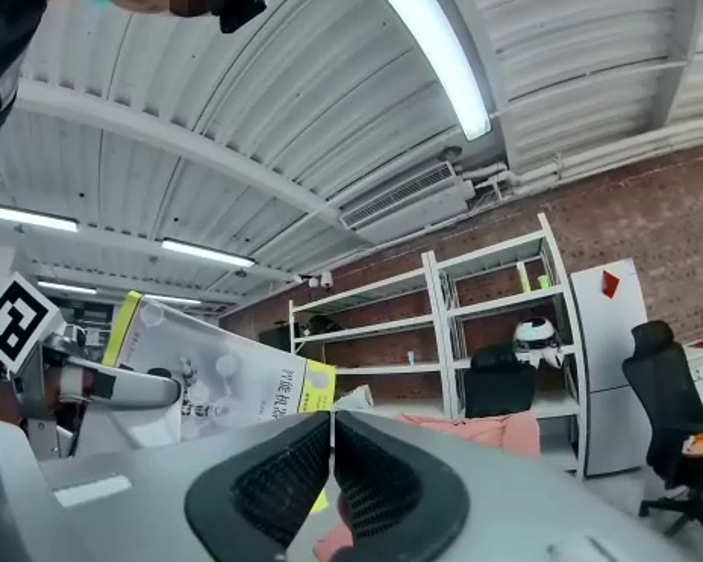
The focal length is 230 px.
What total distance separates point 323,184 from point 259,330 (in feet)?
12.122

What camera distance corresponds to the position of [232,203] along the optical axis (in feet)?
7.730

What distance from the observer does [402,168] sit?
2.218 meters

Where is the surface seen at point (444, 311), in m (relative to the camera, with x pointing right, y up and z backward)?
(0.780, -0.244, -1.846)

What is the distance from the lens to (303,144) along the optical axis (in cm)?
181.1

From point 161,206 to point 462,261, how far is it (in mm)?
3177

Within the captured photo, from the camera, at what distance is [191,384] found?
0.609ft

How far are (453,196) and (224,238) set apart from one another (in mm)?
2954

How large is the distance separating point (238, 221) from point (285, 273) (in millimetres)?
1795

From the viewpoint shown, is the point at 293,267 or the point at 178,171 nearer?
the point at 178,171

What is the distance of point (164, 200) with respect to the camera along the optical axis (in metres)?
2.018

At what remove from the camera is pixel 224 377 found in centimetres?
21.0

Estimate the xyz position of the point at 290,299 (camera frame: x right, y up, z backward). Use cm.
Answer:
(-117.8, -34.3, -428.6)

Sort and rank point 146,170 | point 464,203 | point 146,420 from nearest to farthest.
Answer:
point 146,420 → point 146,170 → point 464,203

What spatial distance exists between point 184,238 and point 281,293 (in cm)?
215.7

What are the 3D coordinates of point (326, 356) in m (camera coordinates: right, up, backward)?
(-0.374, -1.156, -3.356)

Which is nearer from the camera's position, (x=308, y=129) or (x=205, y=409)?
(x=205, y=409)

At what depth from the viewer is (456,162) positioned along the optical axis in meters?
2.170

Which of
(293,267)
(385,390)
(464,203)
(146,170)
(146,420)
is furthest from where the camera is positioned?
(293,267)

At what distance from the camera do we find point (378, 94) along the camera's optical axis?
1.445m

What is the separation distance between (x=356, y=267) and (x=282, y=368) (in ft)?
10.400

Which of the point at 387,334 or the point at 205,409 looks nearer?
the point at 205,409

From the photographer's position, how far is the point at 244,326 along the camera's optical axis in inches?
206.43
